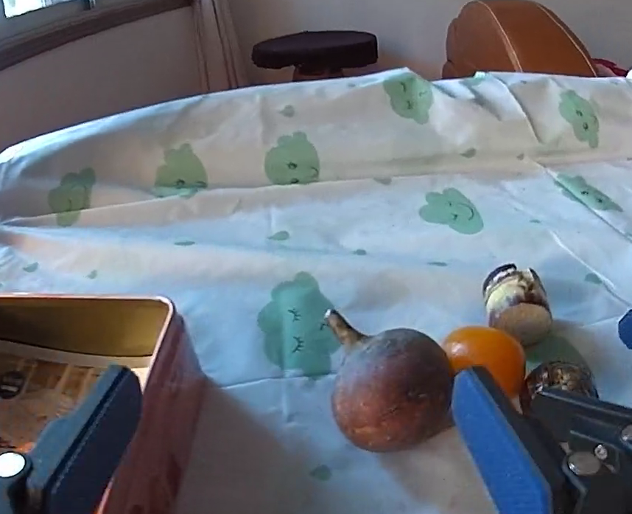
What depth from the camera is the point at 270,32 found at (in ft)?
7.577

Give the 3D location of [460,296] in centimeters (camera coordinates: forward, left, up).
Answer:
(23.8, -7.9, -2.2)

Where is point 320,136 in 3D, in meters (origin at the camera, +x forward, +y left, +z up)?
(0.362, -0.004, 0.099)

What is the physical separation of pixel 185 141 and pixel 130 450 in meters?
0.285

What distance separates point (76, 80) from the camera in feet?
4.360

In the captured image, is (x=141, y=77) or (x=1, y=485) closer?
(x=1, y=485)

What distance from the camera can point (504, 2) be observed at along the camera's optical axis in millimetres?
1249

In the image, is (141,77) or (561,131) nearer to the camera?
(561,131)

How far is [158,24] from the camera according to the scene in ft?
5.798

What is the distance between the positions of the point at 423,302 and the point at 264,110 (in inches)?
8.85

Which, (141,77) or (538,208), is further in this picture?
(141,77)

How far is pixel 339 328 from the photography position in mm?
170

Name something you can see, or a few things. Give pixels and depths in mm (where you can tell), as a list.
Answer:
- pink tin box (155,411): 146 mm
- stool (315,51): 1838 mm
- dark scaly fruit (560,380)
- stem (342,328): 169 mm

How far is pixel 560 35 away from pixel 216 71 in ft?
5.487

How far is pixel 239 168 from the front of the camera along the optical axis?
0.355 metres

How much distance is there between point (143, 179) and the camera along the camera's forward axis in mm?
352

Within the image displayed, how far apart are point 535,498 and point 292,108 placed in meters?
0.354

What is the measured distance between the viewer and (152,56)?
1.755 metres
